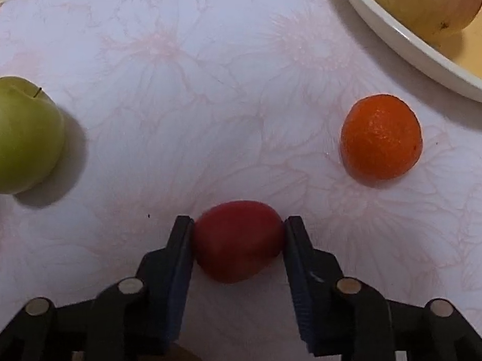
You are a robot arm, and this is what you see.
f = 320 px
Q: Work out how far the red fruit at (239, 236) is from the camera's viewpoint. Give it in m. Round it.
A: 0.11 m.
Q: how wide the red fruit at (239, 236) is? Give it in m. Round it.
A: 0.03 m.
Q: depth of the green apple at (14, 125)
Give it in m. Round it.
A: 0.10 m.
